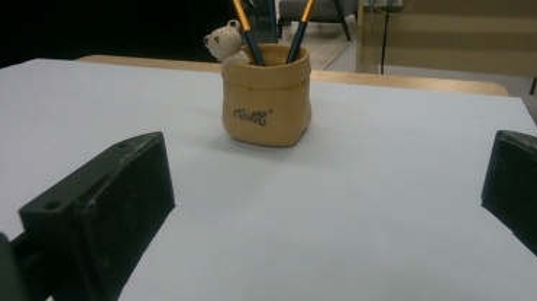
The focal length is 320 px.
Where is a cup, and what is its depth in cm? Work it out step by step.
Position in the image: (265, 103)
Edges: (223, 95), (309, 95)
Apparent span = 309 - 223 = 86 px
Physical span ~ 7.6 cm
Depth = focal length * physical span / apparent span = 320 * 7.6 / 86 = 28.3 cm
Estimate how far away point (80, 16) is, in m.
1.267
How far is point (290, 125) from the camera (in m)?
0.278
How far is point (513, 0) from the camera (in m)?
1.213
